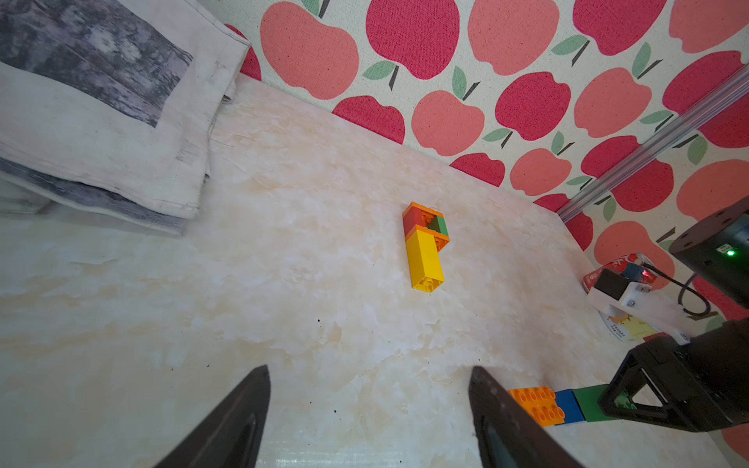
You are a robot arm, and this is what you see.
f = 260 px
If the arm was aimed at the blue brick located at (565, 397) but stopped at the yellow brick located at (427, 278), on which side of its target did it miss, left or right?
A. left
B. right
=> A.
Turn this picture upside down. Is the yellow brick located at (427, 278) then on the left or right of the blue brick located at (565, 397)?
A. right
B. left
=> A.
